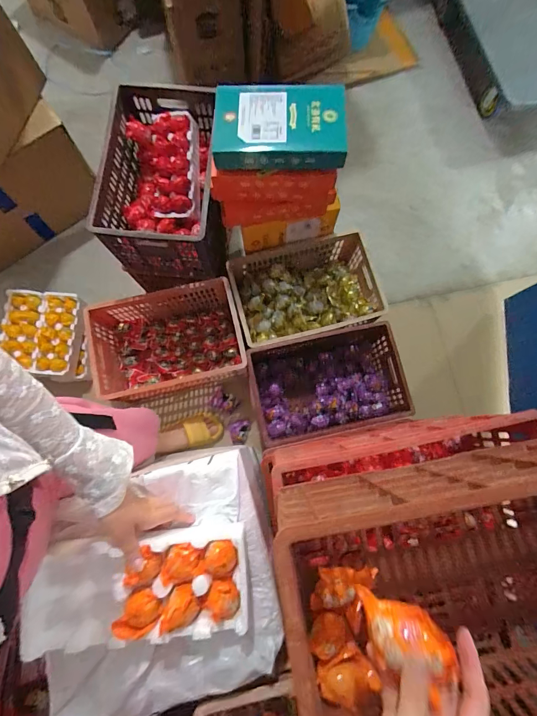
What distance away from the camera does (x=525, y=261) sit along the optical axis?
136.8cm

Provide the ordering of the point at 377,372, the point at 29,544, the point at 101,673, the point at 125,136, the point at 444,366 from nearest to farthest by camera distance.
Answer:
the point at 29,544 < the point at 101,673 < the point at 125,136 < the point at 377,372 < the point at 444,366

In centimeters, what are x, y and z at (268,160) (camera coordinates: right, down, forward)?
(0.1, -45.7, 82.1)

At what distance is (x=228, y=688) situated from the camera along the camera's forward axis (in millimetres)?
494

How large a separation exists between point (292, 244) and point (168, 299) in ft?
1.526

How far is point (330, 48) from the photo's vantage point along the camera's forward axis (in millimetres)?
1502

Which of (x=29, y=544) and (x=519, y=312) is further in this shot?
(x=519, y=312)

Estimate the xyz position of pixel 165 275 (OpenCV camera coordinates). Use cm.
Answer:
(-34.5, -27.6, 119.3)

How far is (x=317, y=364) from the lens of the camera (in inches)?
51.42

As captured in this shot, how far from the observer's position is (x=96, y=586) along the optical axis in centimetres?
50.4

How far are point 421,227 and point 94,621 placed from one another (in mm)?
1623

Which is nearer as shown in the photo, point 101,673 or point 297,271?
point 101,673

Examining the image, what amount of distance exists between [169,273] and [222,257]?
22.3cm

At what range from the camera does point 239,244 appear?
1.178 m

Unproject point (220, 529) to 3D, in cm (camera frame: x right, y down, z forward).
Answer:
(-7.5, 26.7, 55.3)

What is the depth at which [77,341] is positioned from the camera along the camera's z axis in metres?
1.284

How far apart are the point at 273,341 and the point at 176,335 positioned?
41.4 centimetres

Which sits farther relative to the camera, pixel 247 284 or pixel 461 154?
pixel 461 154

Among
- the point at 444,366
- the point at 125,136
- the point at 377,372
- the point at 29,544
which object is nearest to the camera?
the point at 29,544

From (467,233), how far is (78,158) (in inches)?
59.25

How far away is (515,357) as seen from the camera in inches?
51.29

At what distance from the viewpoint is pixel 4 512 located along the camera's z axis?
356mm

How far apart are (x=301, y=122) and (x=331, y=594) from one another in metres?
0.938
